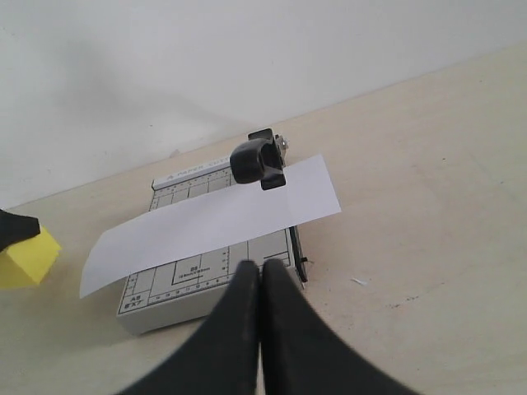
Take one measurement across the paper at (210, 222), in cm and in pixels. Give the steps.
Real span ~ 29.9 cm
Endpoints: (85, 264), (331, 182)
Span in pixels = sqrt((331 - 85)**2 + (264 - 182)**2) = 259 px
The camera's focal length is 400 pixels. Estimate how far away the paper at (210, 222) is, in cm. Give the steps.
Distance = focal length * real span / span in pixels = 400 * 29.9 / 259 = 46.2 cm
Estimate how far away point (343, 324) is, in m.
0.34
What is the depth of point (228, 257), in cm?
39.6
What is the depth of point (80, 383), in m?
0.39
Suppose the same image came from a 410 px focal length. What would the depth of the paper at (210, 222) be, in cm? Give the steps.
Distance = focal length * real span / span in pixels = 410 * 29.9 / 259 = 47.3 cm
